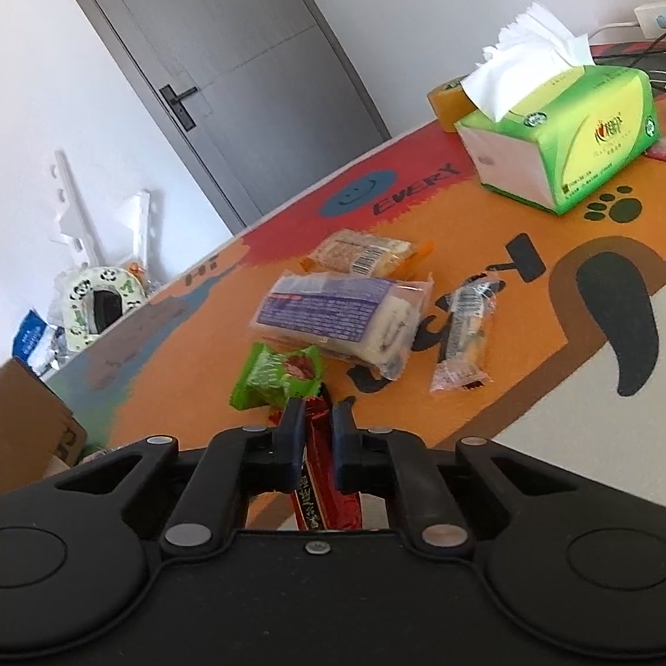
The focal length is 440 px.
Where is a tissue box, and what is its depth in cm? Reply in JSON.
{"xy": [569, 154], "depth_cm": 22.3}
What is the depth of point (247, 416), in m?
0.26
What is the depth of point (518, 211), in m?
0.28
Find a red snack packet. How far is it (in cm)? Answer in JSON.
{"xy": [320, 481], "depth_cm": 11.7}
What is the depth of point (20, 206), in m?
1.65
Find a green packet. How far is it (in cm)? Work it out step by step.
Position in the image: (276, 379)
Endpoints: (274, 408), (279, 352)
Apparent size = √((279 - 274)² + (408 - 352)²) = 56 px
Physical size ≈ 3.2 cm
Distance from the camera = focal length · physical size / apparent size = 440 · 3.2 / 56 = 25.1 cm
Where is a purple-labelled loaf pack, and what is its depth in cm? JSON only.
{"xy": [341, 314], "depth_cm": 23.8}
